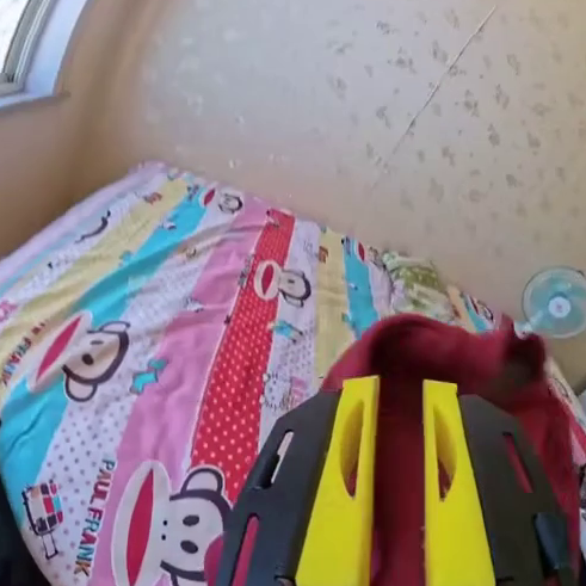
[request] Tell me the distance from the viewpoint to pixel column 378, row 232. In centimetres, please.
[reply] 144.1 cm
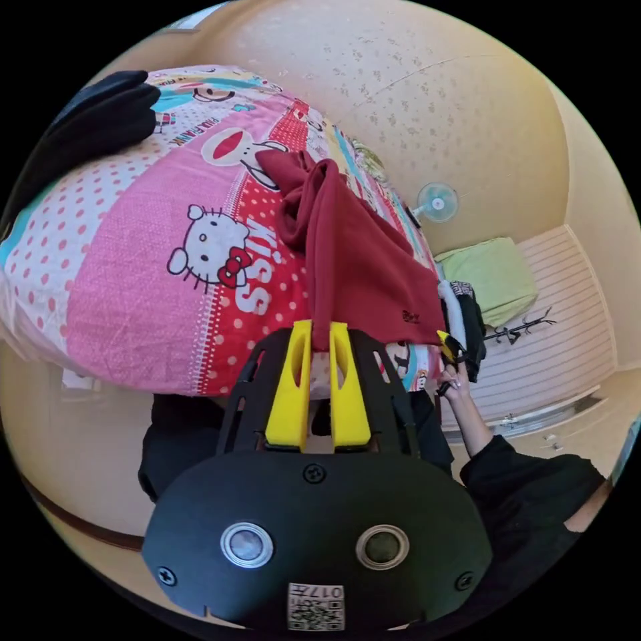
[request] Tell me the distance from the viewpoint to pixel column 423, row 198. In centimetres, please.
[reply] 121.2 cm
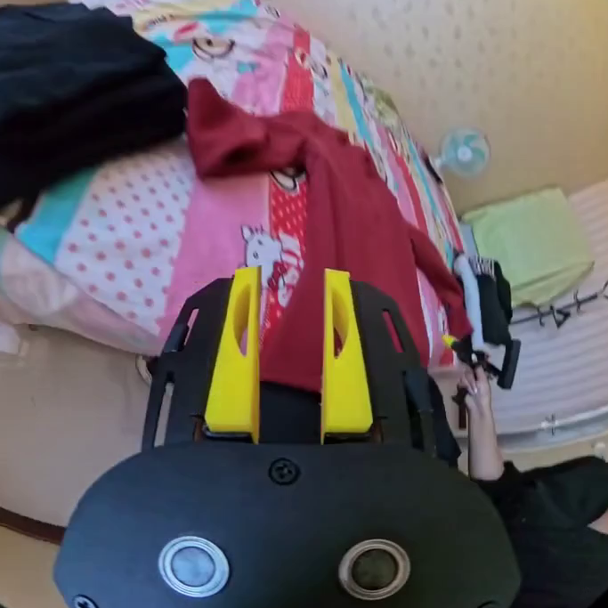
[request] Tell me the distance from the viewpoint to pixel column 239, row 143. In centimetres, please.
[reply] 27.3 cm
